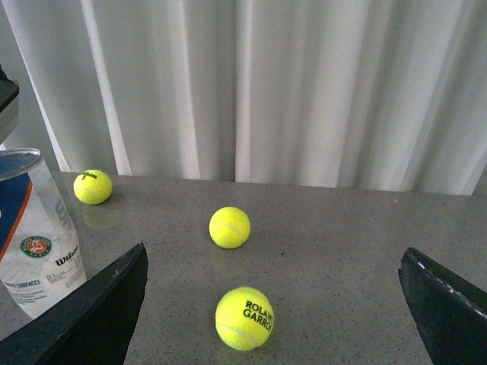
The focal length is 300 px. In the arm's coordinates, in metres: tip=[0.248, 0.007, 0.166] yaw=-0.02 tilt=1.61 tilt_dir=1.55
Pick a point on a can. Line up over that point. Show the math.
Can: at (36, 236)
Spot straight below the gripper: below the image
Offset right in the image ~ -0.206 m
Offset up in the image ~ 0.149 m
Image right, in the arm's axes = (cos(yaw), sin(yaw)) = (cos(-0.02), sin(-0.02)) = (1.000, -0.020)
Image up, in the arm's axes = (-sin(yaw), cos(yaw)) = (0.020, 1.000)
Move = offset right * image right + offset up * image up = -0.206 * (1.000, -0.020) + 0.149 * (0.020, 1.000) = (-0.203, 0.153) m
New position = tip + move = (0.248, 0.007) + (-0.203, 0.153) = (0.045, 0.160) m
Length of the move = sqrt((-0.203)**2 + 0.153**2) = 0.254 m
Lined up before moving (within 0.02 m)? 0.254 >= 0.02, so no
